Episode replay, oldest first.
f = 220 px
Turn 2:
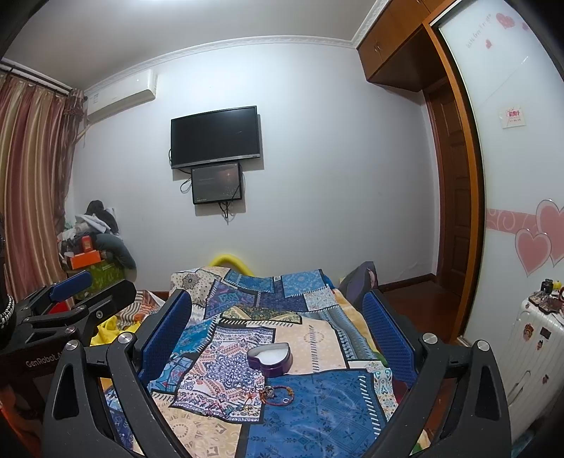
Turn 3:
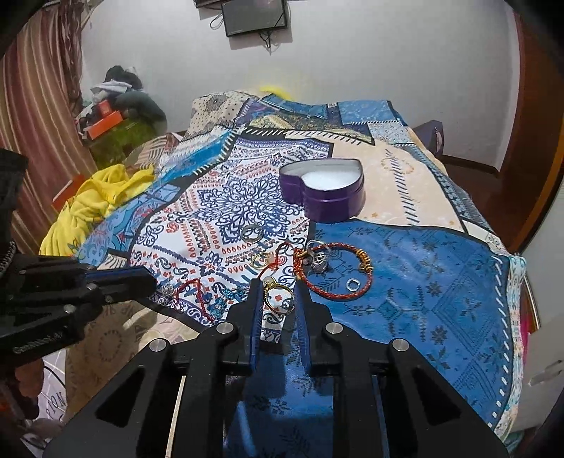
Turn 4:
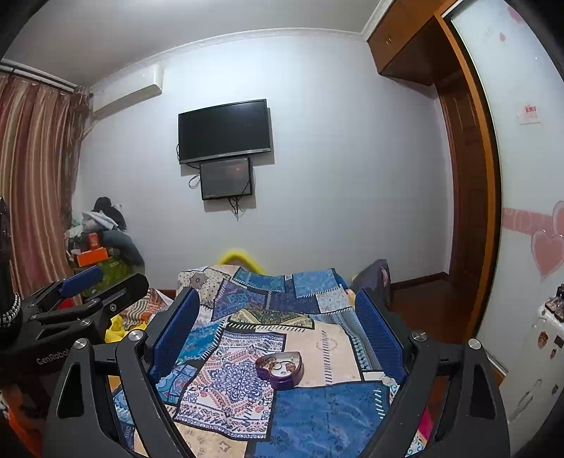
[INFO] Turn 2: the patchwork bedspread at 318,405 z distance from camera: 0.28m.
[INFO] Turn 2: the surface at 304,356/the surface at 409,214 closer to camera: The surface at 304,356.
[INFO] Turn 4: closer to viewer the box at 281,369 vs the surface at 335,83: The box at 281,369.
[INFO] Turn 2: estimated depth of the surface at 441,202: 1.66m.
